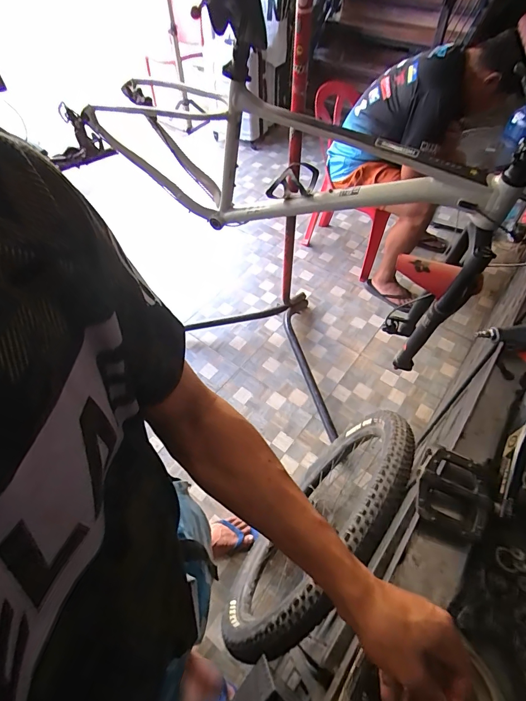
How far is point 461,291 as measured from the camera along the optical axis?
816mm

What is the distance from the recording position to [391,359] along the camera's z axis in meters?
1.672

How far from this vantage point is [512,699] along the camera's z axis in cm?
40.0

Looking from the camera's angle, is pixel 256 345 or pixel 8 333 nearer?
pixel 8 333

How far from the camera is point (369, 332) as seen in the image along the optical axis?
5.778 feet

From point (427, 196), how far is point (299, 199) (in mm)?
311

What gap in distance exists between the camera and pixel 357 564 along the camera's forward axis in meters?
0.352

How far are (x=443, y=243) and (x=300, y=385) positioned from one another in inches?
48.79

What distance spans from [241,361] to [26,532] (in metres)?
1.505

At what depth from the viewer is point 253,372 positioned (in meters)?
1.665

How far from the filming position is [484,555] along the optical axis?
47.8 centimetres

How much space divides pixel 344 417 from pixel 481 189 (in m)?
1.018

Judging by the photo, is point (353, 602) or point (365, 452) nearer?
point (353, 602)

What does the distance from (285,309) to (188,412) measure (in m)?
1.413

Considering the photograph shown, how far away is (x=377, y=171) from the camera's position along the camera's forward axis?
1459 millimetres

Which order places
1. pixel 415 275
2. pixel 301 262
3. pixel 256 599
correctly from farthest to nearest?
pixel 301 262
pixel 256 599
pixel 415 275

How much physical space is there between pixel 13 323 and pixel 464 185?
788 millimetres

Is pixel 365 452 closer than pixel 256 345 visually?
Yes

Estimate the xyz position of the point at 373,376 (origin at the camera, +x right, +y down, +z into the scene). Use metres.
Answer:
(0.507, 0.118, 1.683)

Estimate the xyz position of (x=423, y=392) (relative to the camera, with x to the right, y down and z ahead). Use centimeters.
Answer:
(68.5, 17.9, 156.4)

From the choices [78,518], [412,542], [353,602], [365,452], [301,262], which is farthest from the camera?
[301,262]

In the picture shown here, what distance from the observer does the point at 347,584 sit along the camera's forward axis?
0.339 metres

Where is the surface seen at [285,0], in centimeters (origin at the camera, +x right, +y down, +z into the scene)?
(13.4, -201.2, 207.2)
